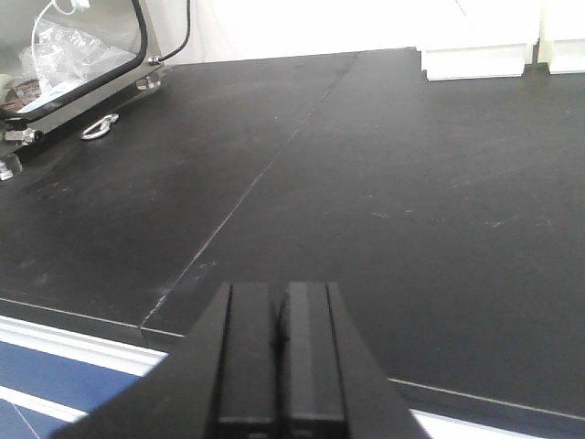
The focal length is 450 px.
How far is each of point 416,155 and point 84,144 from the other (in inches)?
20.96

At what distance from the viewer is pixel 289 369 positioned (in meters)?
0.082

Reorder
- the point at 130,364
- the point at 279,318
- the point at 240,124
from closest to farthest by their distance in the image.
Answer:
1. the point at 279,318
2. the point at 130,364
3. the point at 240,124

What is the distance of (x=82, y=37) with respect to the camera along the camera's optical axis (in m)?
0.955

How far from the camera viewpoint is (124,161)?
0.648 meters

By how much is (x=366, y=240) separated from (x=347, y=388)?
0.309 metres

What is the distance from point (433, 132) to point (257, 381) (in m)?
0.505

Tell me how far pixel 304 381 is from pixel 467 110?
569 millimetres

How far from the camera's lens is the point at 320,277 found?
0.351 meters

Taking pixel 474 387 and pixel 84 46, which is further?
pixel 84 46

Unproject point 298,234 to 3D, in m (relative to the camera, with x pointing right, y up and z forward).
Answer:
(0.015, -0.032, 0.408)

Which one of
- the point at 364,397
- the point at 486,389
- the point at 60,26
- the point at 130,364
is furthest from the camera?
the point at 60,26

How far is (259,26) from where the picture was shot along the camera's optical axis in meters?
0.956

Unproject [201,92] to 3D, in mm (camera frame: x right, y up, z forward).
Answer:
(-159, 209, 891)

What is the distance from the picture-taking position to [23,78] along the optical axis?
2.741 ft

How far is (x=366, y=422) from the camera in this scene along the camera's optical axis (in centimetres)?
7.3

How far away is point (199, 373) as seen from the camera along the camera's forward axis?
0.269ft

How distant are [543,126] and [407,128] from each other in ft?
0.478

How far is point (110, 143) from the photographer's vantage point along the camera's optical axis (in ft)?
2.394

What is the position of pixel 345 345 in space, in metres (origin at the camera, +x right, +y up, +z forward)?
(0.012, -0.029, 0.089)

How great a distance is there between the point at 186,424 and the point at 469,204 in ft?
1.237

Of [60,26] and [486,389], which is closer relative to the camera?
[486,389]

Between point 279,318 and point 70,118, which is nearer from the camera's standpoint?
point 279,318
